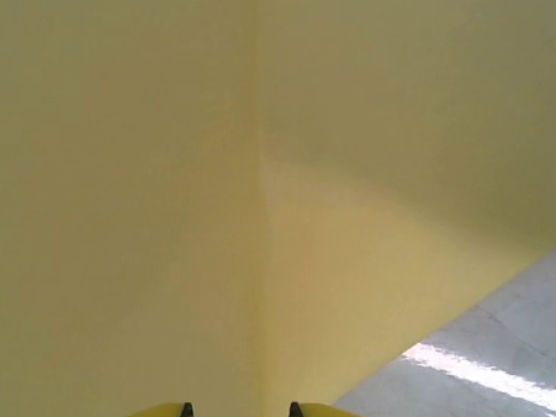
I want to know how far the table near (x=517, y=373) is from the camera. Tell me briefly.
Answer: 5.8 in.
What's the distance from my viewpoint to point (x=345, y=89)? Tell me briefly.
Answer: 6.2 in from the camera.
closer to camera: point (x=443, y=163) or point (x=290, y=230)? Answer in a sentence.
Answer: It looks like point (x=443, y=163) is nearer.
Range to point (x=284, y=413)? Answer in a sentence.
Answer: It's about 7.2 in away.
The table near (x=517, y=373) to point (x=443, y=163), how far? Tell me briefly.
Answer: Somewhere around 2.6 in.
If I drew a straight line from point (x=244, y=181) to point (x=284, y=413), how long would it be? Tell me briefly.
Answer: About 3.6 in, straight-line.
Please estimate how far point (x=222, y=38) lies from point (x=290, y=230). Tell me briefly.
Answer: roughly 2.8 in
